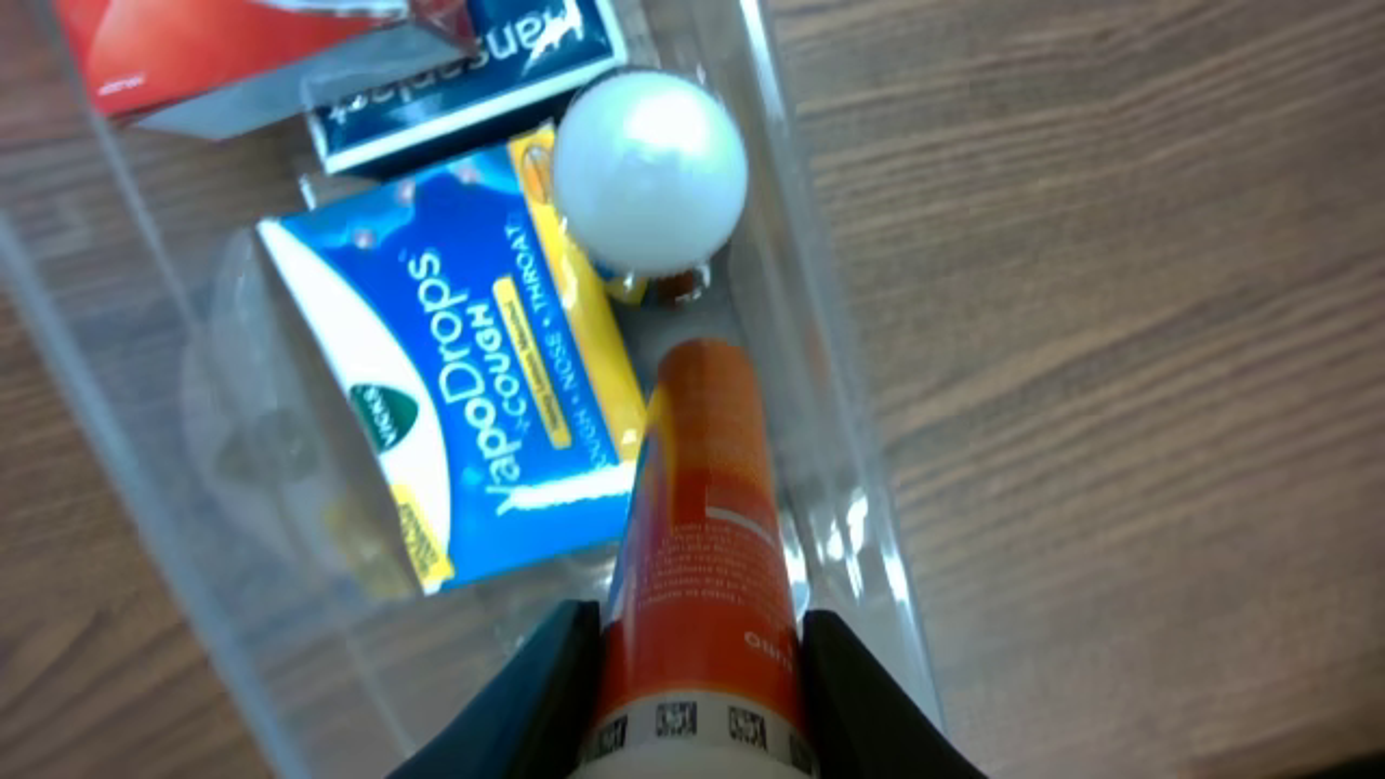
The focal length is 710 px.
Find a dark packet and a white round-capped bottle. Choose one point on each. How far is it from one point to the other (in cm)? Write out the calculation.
Dark packet: pixel (444, 98), depth ≈ 16.4 cm
White round-capped bottle: pixel (652, 169), depth ≈ 10.4 cm
Offset in the image plane ≈ 6.4 cm
Depth offset = 16.4 − 10.4 = 6.0 cm
Distance = √(offset in the image plane² + depth offset²) = √(6.4² + 6.0²) = 8.8 cm
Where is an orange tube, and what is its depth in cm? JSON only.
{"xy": [693, 544], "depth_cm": 9.7}
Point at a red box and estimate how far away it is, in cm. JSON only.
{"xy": [198, 46], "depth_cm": 13.7}
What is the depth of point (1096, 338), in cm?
23.4
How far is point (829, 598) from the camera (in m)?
0.25
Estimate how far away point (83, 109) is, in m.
0.20
